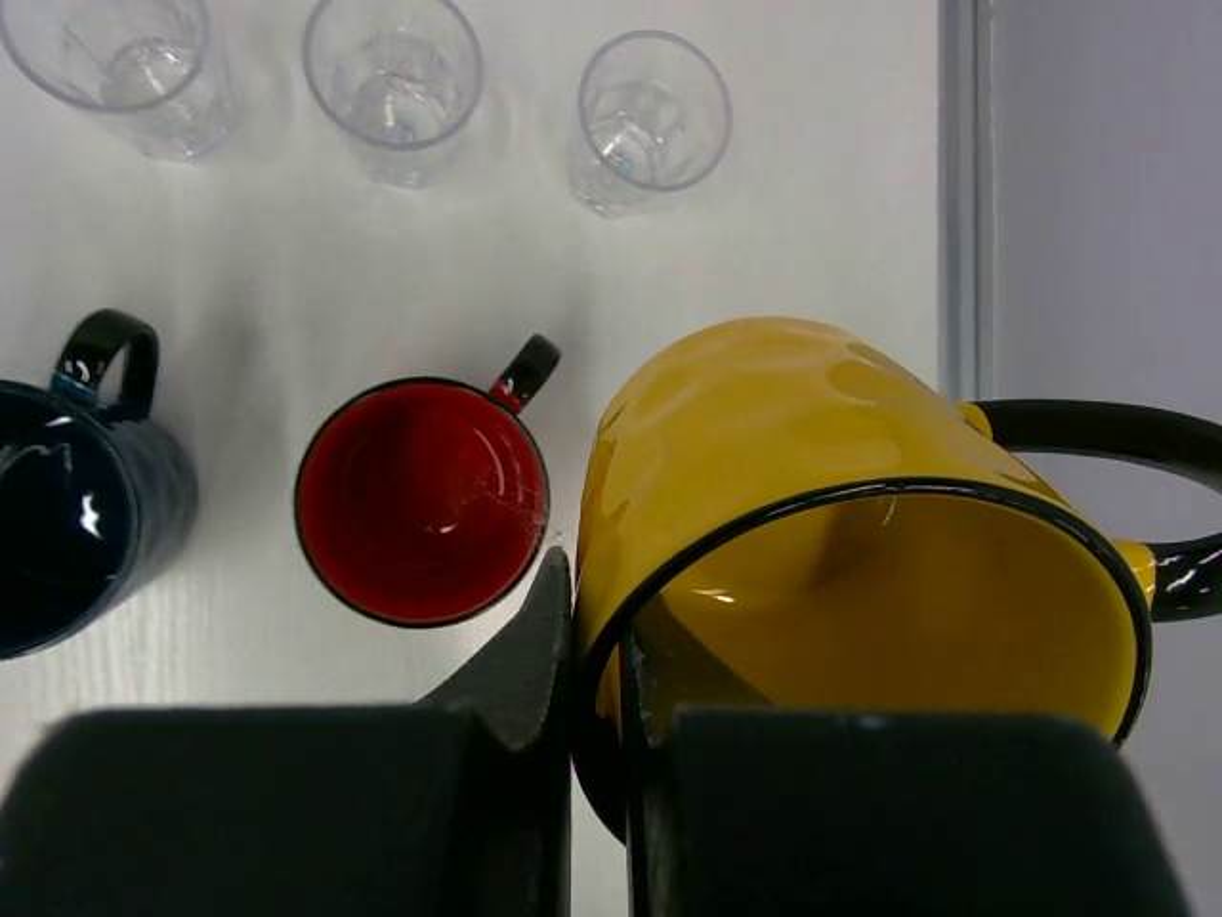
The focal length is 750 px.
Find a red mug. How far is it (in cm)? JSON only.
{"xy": [422, 501], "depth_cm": 34.1}
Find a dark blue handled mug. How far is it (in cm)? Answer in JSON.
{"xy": [100, 495], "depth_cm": 30.8}
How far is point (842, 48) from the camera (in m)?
0.395
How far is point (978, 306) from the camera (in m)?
0.449
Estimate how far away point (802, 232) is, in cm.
39.2
